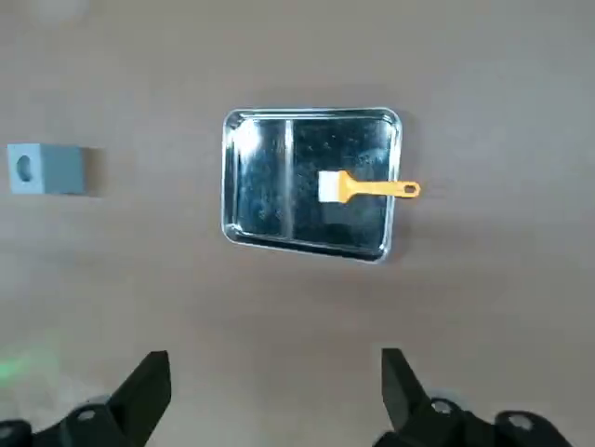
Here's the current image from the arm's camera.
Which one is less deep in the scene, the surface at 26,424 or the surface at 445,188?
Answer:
surface at 26,424
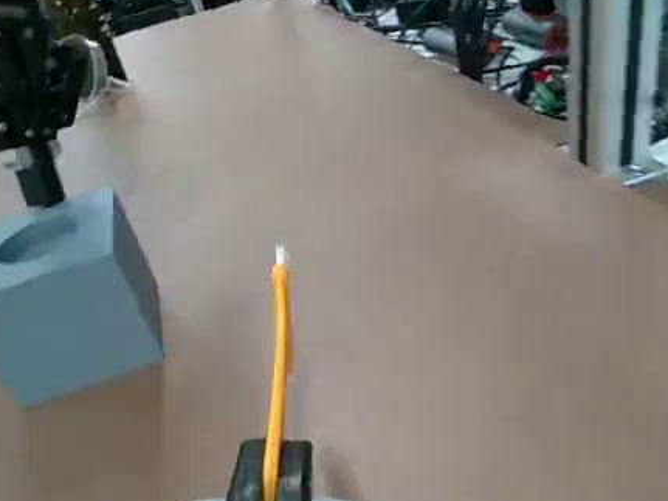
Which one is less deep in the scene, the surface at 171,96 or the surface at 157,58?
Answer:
surface at 171,96
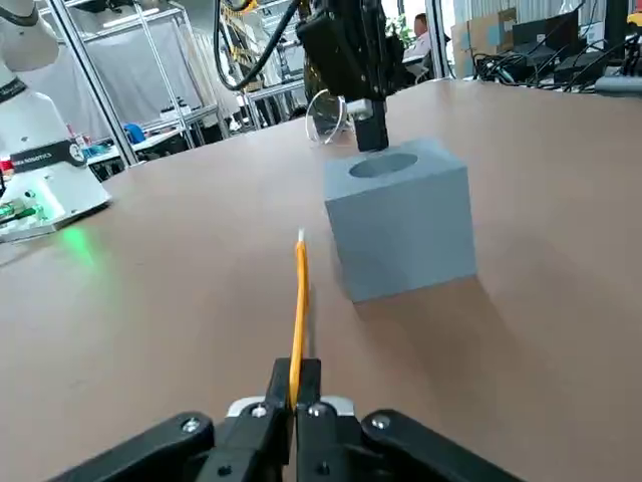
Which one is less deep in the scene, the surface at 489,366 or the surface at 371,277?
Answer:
surface at 489,366
